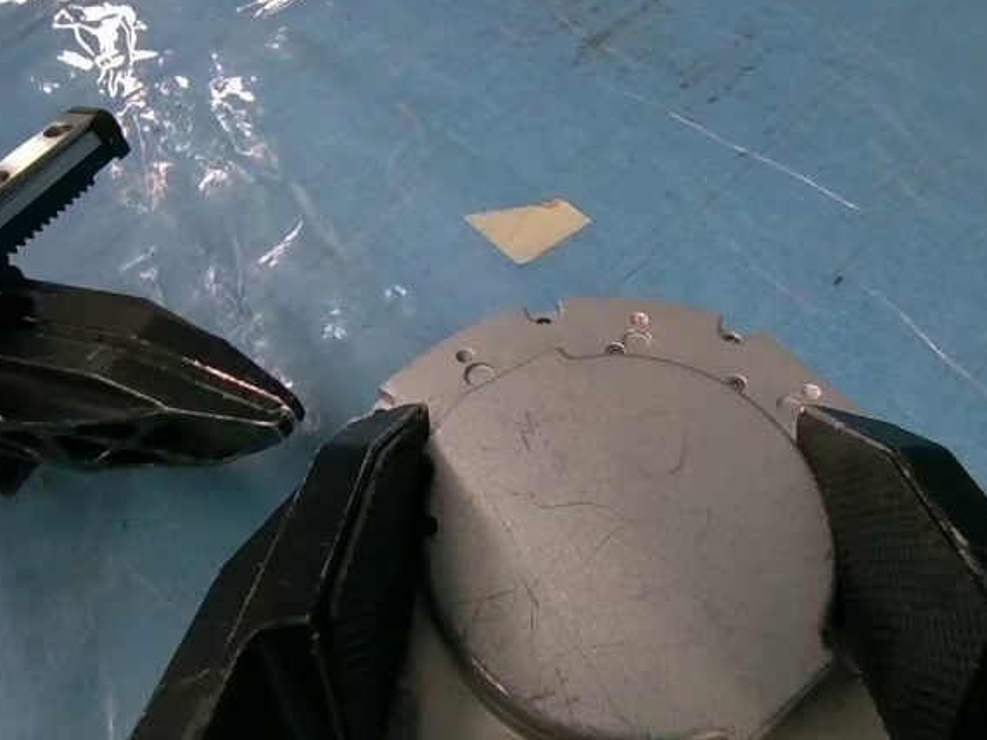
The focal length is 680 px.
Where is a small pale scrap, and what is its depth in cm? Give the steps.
Pixel: (528, 230)
Edges: (490, 240), (587, 222)
Apparent size = √((587 - 490)² + (240 - 222)²) = 99 px
Real size ≈ 2.8 cm
Depth = focal length × real size / apparent size = 680 × 2.8 / 99 = 19.2 cm
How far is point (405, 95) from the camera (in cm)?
24.2
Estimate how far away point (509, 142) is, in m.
0.215
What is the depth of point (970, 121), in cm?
17.4
